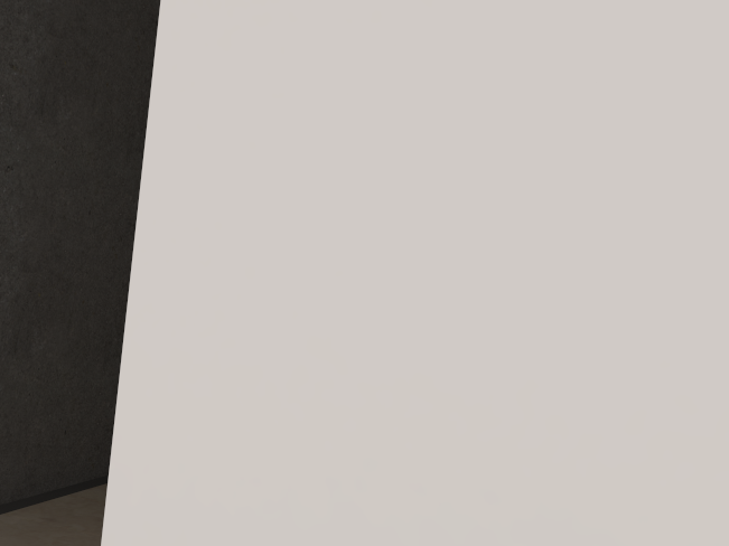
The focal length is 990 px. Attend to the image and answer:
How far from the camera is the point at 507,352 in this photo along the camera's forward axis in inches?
61.2

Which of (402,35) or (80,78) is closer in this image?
(402,35)

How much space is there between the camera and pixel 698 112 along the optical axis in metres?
1.46

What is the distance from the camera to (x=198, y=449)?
1.75 meters

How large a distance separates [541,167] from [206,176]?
0.60 metres

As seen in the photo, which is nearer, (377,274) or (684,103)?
(684,103)

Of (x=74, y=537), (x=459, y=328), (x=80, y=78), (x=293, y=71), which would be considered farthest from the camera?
(x=80, y=78)

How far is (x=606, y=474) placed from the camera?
1495 millimetres

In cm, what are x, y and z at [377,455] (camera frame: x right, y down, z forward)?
(2, 30, 163)

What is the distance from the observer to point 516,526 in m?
1.54

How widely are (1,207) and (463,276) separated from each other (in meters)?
2.96

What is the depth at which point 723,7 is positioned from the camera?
1445 mm

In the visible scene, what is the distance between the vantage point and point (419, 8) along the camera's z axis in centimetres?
162

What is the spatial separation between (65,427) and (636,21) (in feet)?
12.2

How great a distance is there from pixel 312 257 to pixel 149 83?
346 centimetres

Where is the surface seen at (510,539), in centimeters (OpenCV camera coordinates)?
(23, 41, 155)

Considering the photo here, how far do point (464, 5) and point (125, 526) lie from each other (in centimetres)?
108

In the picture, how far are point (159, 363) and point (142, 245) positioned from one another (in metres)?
0.21

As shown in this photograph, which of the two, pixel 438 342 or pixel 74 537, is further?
pixel 74 537

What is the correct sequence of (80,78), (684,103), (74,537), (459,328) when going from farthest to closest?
(80,78) > (74,537) > (459,328) > (684,103)

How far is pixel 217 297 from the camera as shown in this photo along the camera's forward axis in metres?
1.75

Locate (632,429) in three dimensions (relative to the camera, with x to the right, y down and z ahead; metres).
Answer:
(0.40, 0.23, 1.48)

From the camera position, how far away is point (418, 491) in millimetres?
1605
